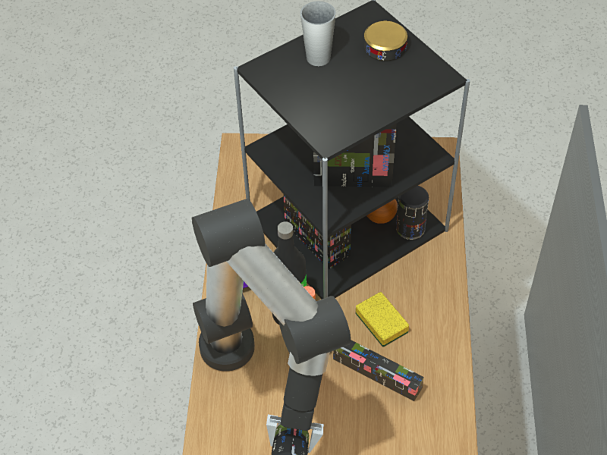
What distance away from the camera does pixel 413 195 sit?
2.332m

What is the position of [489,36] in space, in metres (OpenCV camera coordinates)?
(0.696, -0.718, 4.000)

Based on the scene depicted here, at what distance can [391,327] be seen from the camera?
224.5cm

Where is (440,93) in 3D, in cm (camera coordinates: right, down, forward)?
(26.2, -25.6, 204.1)

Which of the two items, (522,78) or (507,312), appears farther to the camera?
(522,78)

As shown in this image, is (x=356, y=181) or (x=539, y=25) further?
(x=539, y=25)

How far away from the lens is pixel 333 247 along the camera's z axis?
2312 mm

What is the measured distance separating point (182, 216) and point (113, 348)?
1.739ft

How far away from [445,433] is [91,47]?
2.423 m

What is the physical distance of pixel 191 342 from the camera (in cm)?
319.9

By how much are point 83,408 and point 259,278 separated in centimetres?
150.0

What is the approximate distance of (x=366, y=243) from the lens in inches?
94.72

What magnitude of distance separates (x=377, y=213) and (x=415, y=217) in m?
0.096

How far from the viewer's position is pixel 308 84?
206.3 centimetres

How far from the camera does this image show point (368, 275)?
7.718 feet

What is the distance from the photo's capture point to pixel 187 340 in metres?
3.204

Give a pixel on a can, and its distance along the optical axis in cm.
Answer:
[385, 40], 208.4 cm

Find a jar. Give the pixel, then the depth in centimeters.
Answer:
(290, 441), 186.9 centimeters

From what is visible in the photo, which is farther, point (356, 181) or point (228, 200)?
point (228, 200)
